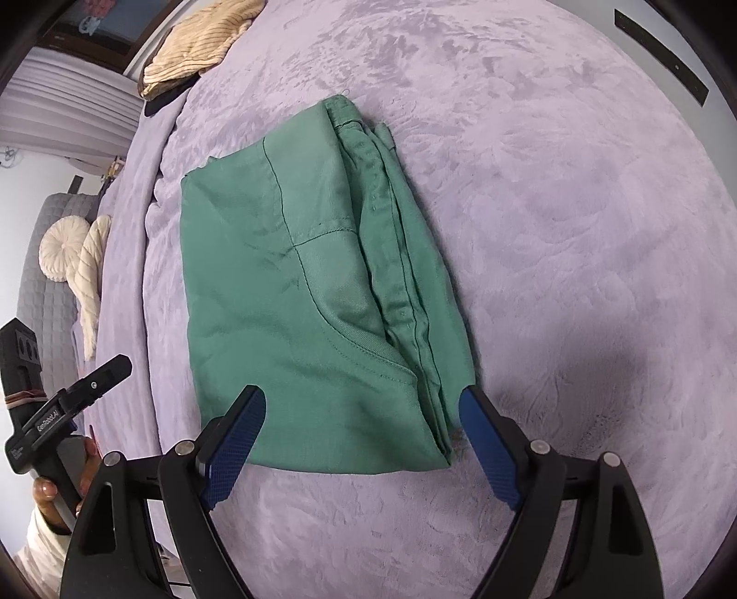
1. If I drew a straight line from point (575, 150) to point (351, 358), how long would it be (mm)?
197 millimetres.
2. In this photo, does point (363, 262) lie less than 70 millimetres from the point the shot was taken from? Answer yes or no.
No.
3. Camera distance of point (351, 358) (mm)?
158 millimetres.
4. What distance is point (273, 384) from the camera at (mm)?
194 millimetres.
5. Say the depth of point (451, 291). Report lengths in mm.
160 millimetres.
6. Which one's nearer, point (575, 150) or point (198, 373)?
Point (575, 150).
